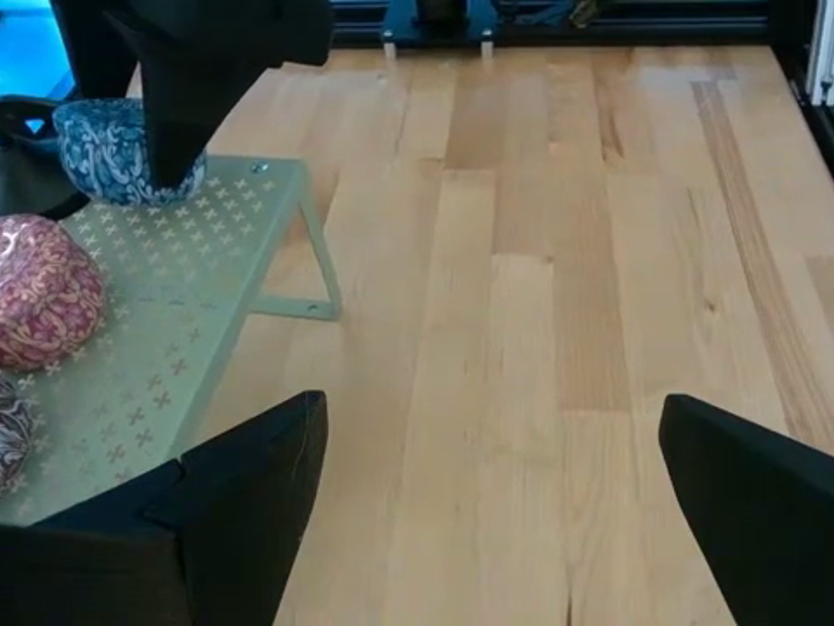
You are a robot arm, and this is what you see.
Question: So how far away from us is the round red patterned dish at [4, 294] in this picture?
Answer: About 212mm.

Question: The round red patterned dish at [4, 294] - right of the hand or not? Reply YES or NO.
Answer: NO.

